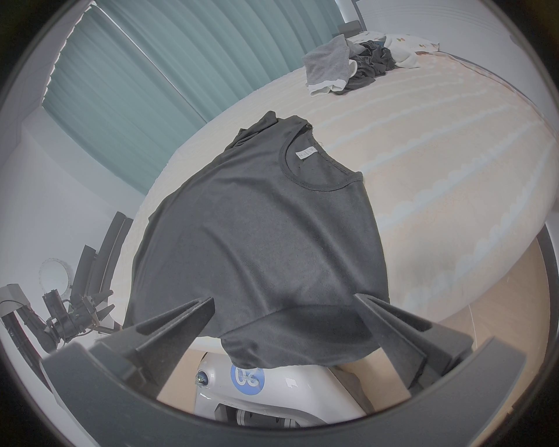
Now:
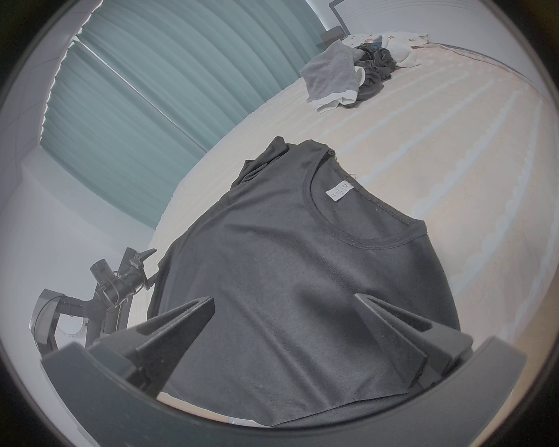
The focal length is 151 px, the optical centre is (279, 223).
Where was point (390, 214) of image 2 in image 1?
[340, 169]
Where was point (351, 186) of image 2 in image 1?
[316, 150]
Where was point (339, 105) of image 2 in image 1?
[330, 91]
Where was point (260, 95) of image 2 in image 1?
[268, 74]
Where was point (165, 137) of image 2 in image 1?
[167, 104]
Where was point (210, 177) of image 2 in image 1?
[208, 144]
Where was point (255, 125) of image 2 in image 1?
[257, 101]
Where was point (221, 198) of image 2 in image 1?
[215, 159]
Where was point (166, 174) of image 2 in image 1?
[164, 141]
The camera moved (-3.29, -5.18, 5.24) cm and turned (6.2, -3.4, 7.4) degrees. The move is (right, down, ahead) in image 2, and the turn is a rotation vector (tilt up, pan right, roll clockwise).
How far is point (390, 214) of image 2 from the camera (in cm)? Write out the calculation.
Same point in image 1: (340, 169)
Lens distortion: too large to triangulate
Depth ≈ 13.6 cm
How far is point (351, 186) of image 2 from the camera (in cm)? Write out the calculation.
Same point in image 1: (316, 150)
Lens distortion: too large to triangulate
Depth ≈ 17.8 cm
